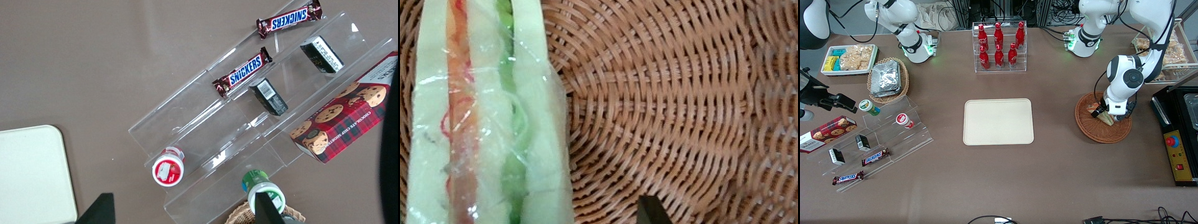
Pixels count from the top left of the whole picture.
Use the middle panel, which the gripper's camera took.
**Question:** whats the distance to the sandwich at 488,162 from the gripper fingers
A: 3 cm B: 7 cm C: 4 cm
**Answer:** C

**Question:** For a straight-on approach to the basket at 715,25, what lateral and vertical repositioning does the gripper need first?
A: right: 9 cm, down: 7 cm B: right: 9 cm, up: 7 cm C: left: 9 cm, up: 7 cm D: left: 9 cm, down: 7 cm
**Answer:** B

**Question:** From this vantage point, how far off is the basket at 715,25?
A: 29 cm B: 19 cm C: 45 cm
**Answer:** B

